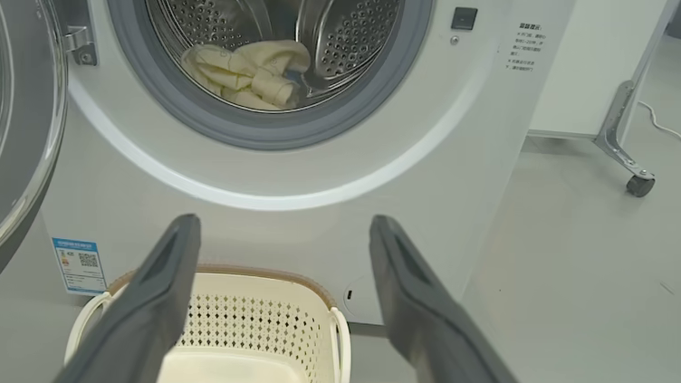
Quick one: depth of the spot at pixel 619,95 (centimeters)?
about 123.2 cm
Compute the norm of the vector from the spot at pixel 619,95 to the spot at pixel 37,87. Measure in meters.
about 1.342 m
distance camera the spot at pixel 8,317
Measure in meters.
about 0.638 m
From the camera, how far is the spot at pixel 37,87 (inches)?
about 13.1 in
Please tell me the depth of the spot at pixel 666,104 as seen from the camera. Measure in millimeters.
about 1819 mm
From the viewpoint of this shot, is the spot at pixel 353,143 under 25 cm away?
no
